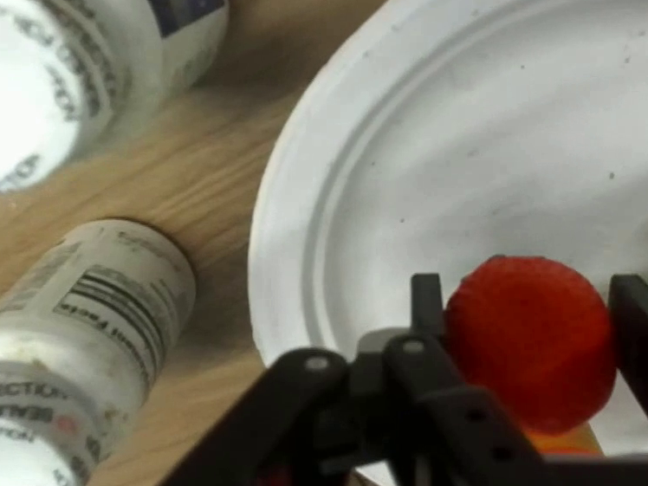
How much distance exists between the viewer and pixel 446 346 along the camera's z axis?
0.136 metres

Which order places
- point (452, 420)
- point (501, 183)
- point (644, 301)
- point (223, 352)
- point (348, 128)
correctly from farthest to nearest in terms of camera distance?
point (223, 352)
point (501, 183)
point (348, 128)
point (644, 301)
point (452, 420)

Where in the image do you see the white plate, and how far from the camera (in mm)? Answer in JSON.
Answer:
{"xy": [514, 145], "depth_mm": 182}

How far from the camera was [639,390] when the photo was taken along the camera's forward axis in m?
0.138

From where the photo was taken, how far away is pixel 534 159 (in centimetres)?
18.4

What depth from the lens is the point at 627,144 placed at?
0.178 metres

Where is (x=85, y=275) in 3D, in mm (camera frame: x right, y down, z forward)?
(-62, 9, 180)

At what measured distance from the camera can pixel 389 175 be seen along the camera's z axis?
0.622 feet

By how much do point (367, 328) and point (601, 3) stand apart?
0.412ft

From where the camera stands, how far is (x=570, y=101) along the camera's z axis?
0.174 metres

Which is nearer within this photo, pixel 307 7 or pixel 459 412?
pixel 459 412

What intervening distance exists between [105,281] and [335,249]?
6.4cm

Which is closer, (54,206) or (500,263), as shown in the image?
(500,263)

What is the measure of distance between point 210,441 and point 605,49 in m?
0.141

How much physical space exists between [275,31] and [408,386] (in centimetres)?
11.0

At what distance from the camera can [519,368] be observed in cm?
13.6

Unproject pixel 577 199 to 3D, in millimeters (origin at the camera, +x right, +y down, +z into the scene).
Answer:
(79, -13, 189)

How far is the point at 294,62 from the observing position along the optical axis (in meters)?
0.181
